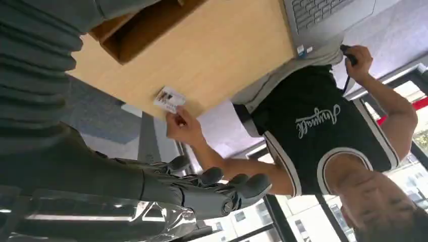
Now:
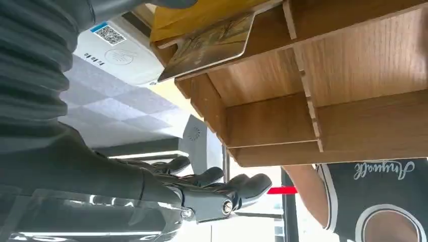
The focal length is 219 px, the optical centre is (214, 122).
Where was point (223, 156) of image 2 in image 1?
hidden
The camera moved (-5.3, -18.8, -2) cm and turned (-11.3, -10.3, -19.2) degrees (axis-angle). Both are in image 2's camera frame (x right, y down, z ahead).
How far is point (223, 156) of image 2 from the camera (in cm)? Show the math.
Match in image 1: hidden, so can't triangulate
Depth ≈ 161.8 cm
